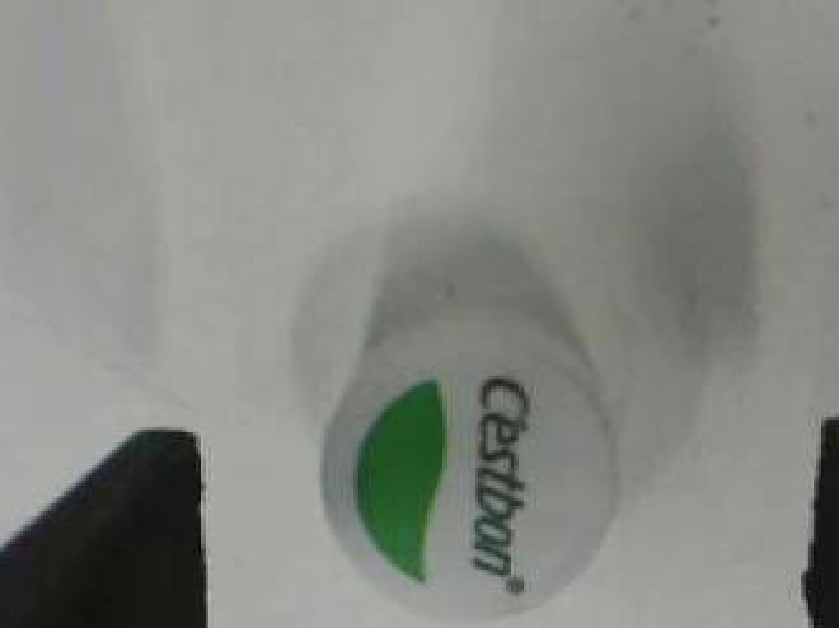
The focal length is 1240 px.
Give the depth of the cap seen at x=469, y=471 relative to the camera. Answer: 12.6 cm.
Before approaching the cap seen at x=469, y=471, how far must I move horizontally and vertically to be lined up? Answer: Left by 0.4 cm; up by 0.2 cm.
